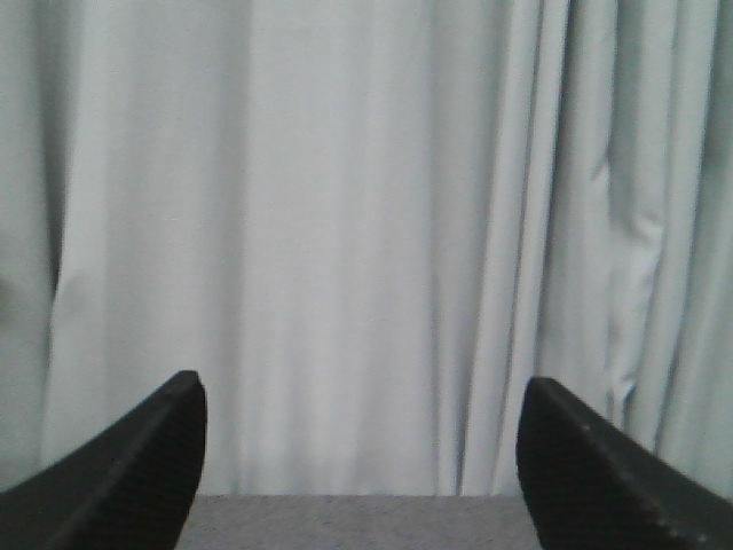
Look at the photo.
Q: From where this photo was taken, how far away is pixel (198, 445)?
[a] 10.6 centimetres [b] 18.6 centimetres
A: a
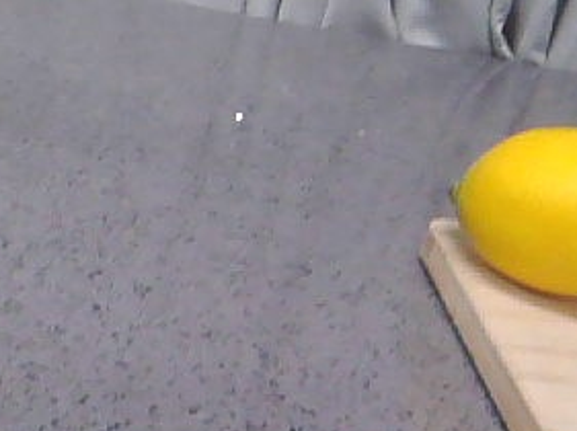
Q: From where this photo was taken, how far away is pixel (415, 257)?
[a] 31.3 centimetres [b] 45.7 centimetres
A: b
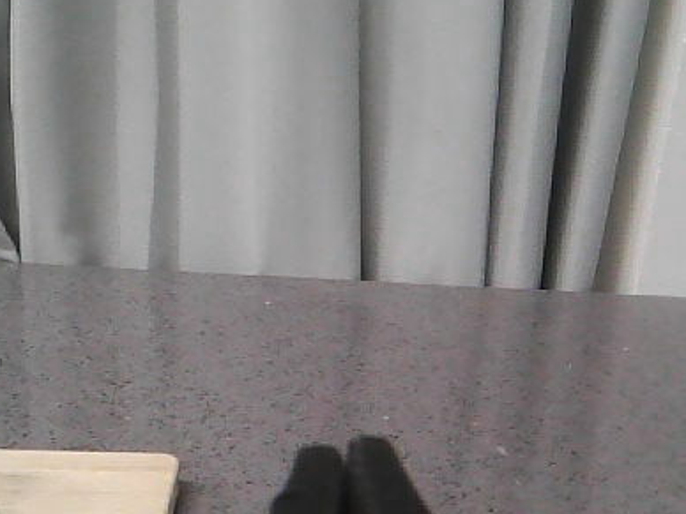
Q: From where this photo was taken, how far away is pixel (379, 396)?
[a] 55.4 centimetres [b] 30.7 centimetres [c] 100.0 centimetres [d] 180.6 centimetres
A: a
